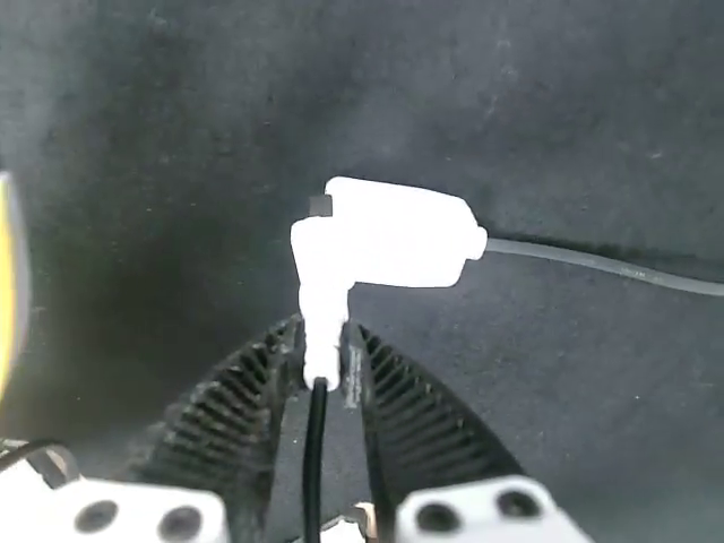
**how much further back is the point at (154, 353) compared to the point at (516, 66)
A) 6.5 cm B) 9.8 cm**
A) 6.5 cm

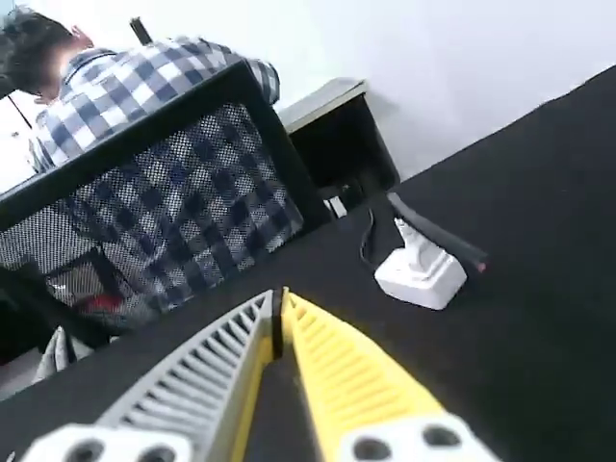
**how much further back is the point at (467, 409) compared to the point at (561, 443)
A) 1.3 cm B) 1.9 cm C) 0.8 cm D) 2.9 cm**
D) 2.9 cm

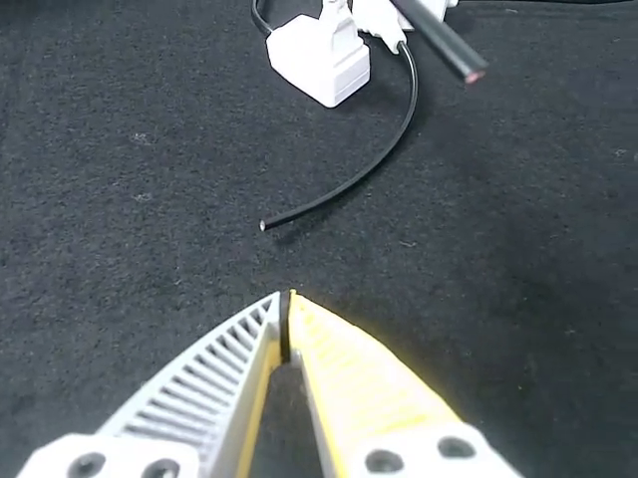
**how much further back is the point at (431, 157) compared to the point at (536, 420)
A) 6.1 cm B) 22.8 cm C) 44.0 cm D) 11.8 cm**
A) 6.1 cm

